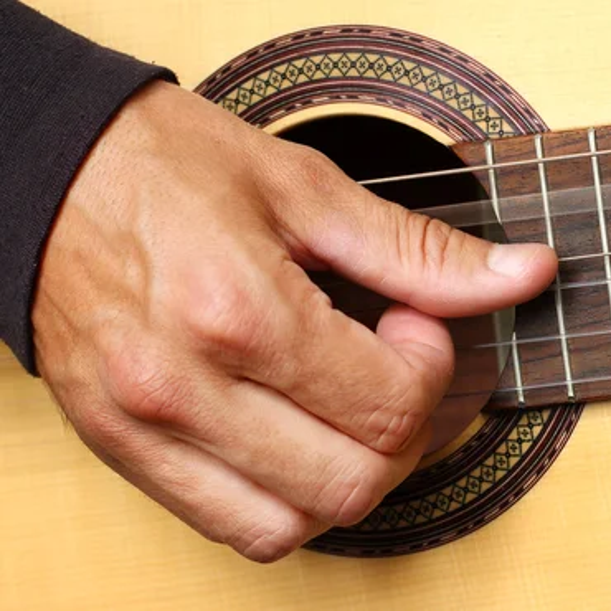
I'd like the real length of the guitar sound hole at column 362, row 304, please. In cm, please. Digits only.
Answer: 8.5
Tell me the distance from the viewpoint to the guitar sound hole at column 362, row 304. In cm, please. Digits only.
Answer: 37.1
